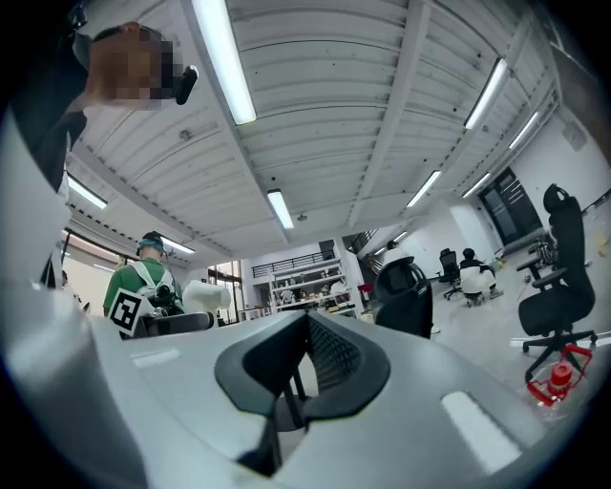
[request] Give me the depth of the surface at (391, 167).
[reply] 2.284 m
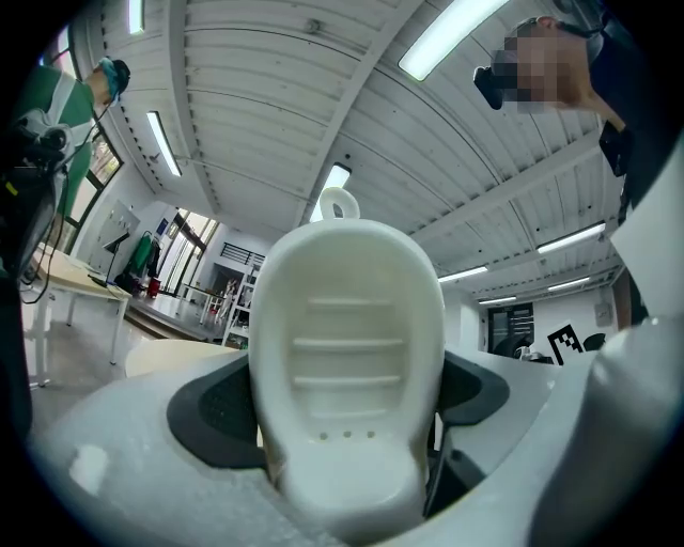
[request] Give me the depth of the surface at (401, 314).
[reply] 0.081 m
